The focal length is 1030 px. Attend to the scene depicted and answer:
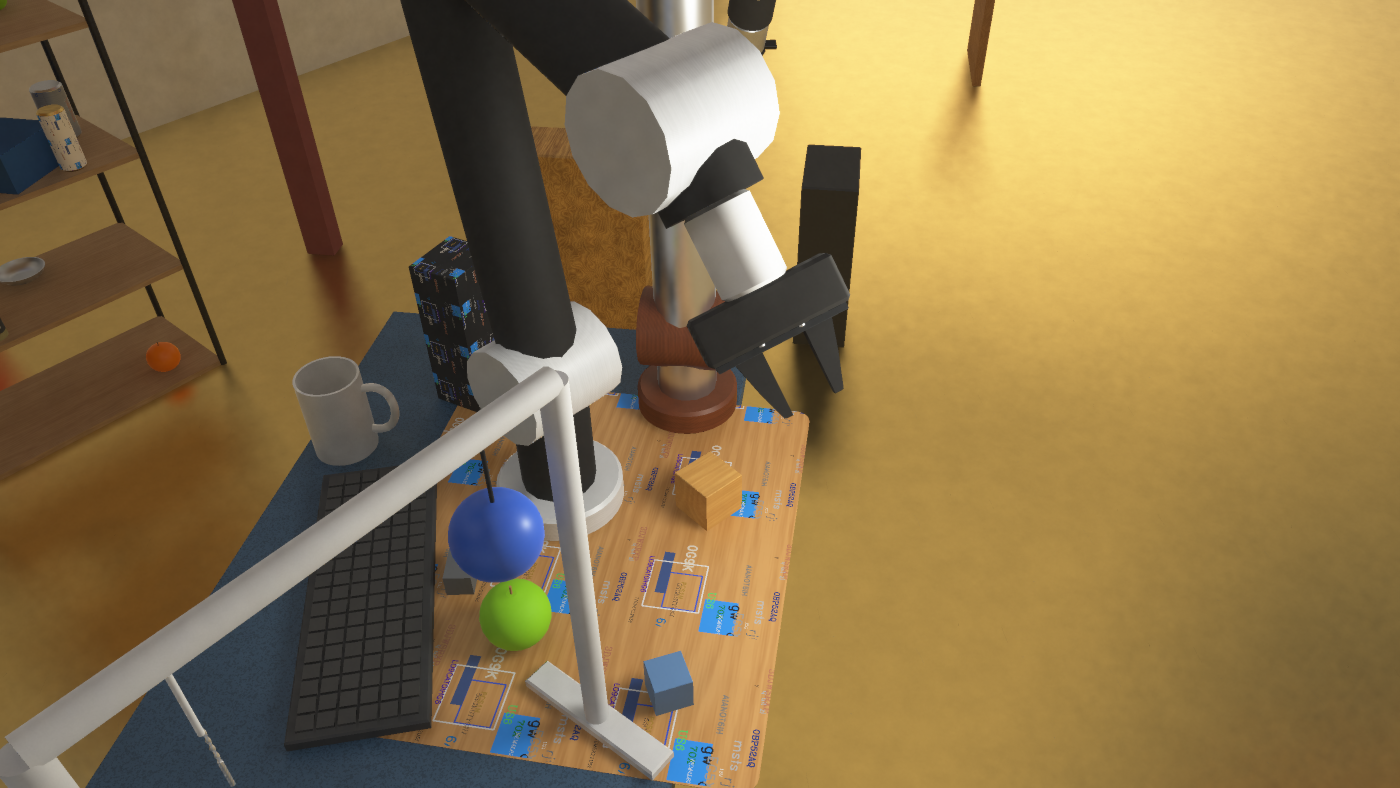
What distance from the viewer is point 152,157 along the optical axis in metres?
3.59

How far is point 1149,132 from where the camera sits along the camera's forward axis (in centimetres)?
364.8

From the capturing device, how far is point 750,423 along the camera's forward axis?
4.216ft

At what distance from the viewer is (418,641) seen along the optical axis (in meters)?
1.01

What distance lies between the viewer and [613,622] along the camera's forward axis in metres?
1.05

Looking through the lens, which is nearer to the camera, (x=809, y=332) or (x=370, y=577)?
(x=809, y=332)

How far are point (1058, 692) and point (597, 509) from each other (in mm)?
1156

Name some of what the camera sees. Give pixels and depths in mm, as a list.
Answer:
- mug (340, 411): 1188 mm
- box (451, 317): 1219 mm

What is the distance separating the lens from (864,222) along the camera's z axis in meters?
3.19

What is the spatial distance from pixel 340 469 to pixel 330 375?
0.374ft

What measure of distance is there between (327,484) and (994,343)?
1948 mm

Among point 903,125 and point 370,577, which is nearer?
point 370,577

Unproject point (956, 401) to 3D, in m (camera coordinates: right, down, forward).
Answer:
(0.630, 0.018, 2.522)

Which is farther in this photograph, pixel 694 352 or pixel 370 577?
pixel 694 352

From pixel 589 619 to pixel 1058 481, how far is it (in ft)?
5.60

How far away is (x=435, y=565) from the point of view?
1.11m

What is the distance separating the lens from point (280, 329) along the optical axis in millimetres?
2791

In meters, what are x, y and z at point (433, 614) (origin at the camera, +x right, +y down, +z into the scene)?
(-0.274, 0.226, 1.055)
